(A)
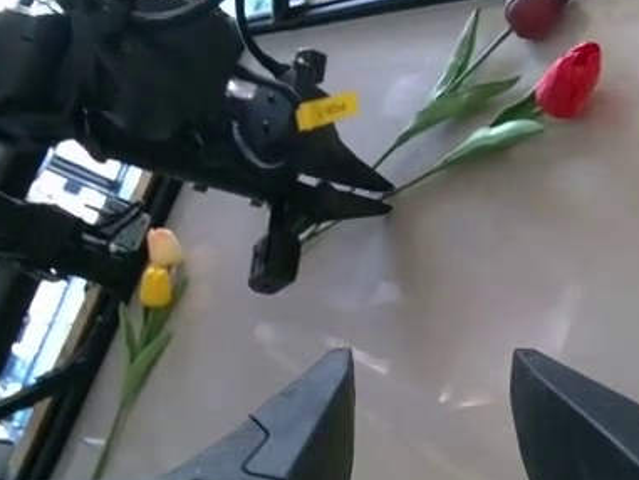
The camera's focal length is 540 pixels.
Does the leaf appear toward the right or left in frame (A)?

Right

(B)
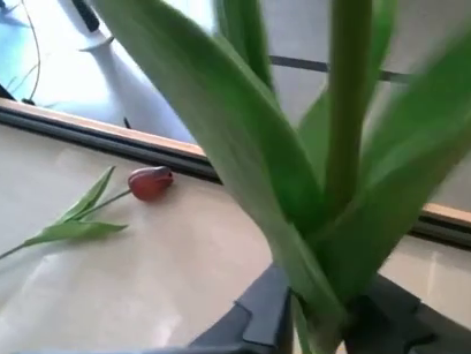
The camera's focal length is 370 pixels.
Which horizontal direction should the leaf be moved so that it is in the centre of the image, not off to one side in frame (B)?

Left

